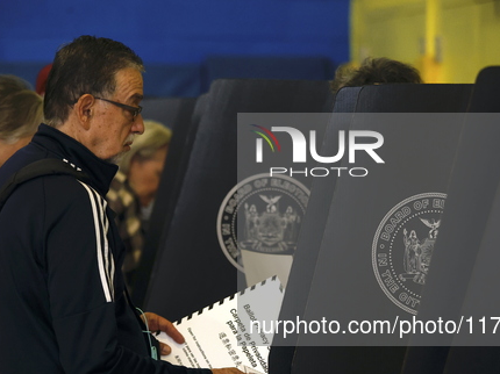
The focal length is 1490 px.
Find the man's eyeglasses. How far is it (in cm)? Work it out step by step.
Location: (125, 107)
Edges: (95, 96), (141, 112)
Size in the image = sqrt((141 - 95)^2 + (112 - 96)^2) = 49 px
Real size ≈ 8.0 cm
Depth = focal length * real size / size in the image = 1490 * 8.0 / 49 = 243.3 cm
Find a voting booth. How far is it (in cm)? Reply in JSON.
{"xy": [449, 242], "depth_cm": 214.8}
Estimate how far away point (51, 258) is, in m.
2.331
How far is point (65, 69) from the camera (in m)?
2.471
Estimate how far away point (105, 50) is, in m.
2.470
